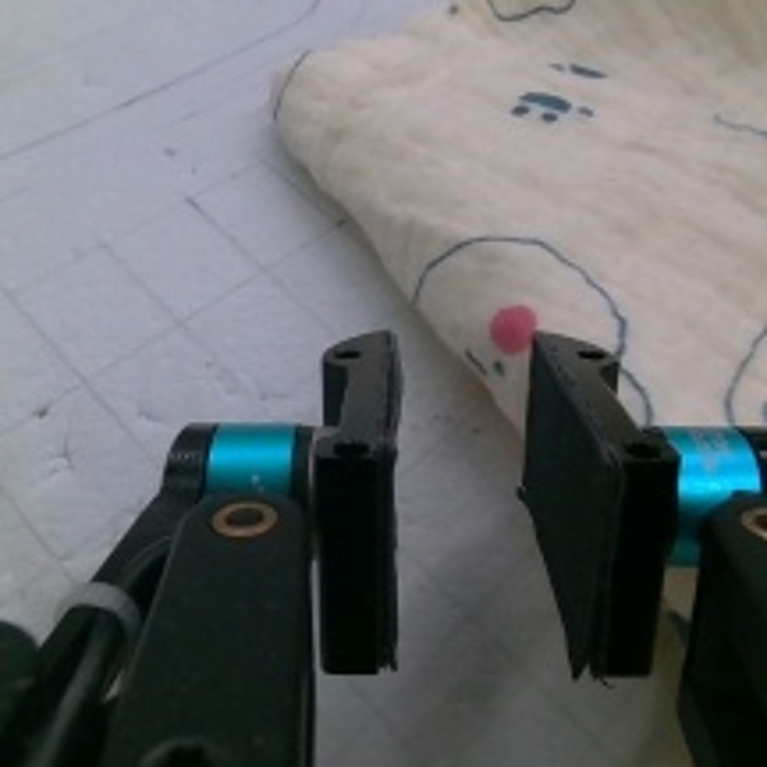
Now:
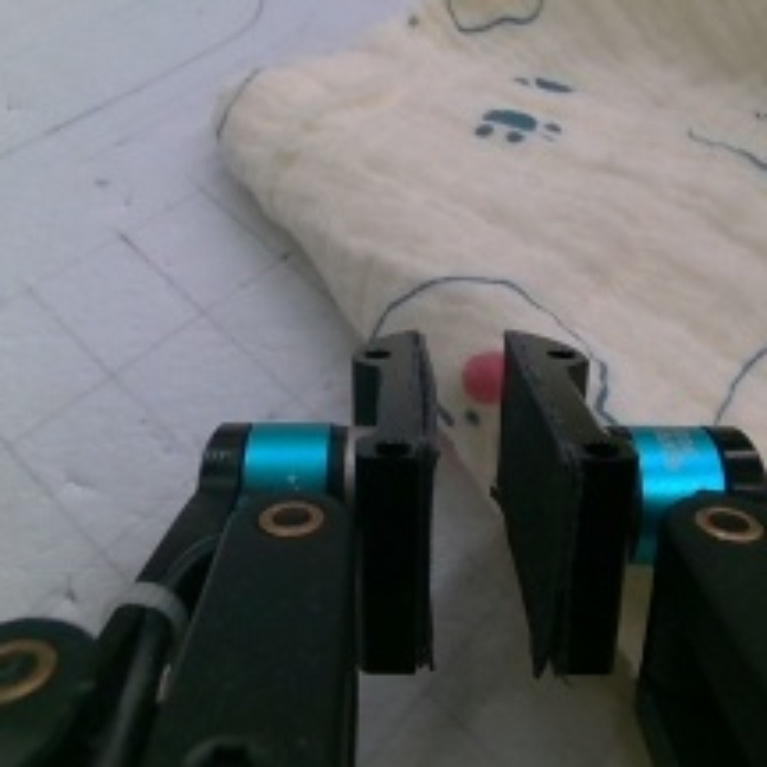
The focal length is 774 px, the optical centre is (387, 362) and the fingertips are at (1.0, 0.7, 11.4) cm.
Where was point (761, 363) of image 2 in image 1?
out of view
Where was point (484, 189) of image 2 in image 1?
[520, 160]
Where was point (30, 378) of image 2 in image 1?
[105, 323]
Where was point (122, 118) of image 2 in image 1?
[188, 95]
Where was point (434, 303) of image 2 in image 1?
[469, 262]
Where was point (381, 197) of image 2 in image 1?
[422, 166]
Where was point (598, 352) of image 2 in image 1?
[624, 307]
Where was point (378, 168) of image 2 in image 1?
[419, 140]
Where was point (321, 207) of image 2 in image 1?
[367, 179]
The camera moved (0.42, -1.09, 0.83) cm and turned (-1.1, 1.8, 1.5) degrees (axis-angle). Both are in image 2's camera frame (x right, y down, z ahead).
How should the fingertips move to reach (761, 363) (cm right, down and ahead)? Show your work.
Match in image 1: out of view, so can't triangulate
Estimated depth: about 14.2 cm
Right of the camera = (x - centre x) * depth / focal length = (761 - 387) * 14.2 / 774 = 6.9 cm
Down from the camera = (y - centre y) * depth / focal length = (363 - 362) * 14.2 / 774 = 0.0 cm
Offset = (right, down, depth) - fingertips = (6.9, 0.0, 14.2) - (1.0, 0.7, 11.4) = (5.9, -0.7, 2.8) cm
If I closed now, would that point be between the fingertips? no
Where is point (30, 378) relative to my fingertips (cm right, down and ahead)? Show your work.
Match in image 1: (105, 323)
Lens distortion: small
Without the rotation = (105, 323) rotated by (1.1, -1.8, -1.5) degrees = (76, 315)
Disparity in y = 315 - 378 = -63 px
Pixels from centre = 315 - 362 = -47 px
Depth = (focal length * move down - pixels from centre * move ahead) / disparity = (774 * (-1.09) - (-47) * 0.83) / (-63) = (-843.66 - (-39.01)) / (-63) = -804.65 / (-63) = 12.8 cm
Right of the camera = (x - centre x) * depth / focal length = (30 - 387) * 12.8 / 774 = -5.9 cm
Down from the camera = (y - centre y) * depth / focal length = (378 - 362) * 12.8 / 774 = 0.3 cm
Offset = (right, down, depth) - fingertips = (-5.9, 0.3, 12.8) - (1.0, 0.7, 11.4) = (-6.9, -0.4, 1.4) cm
If I closed now, would that point be between the fingertips? no
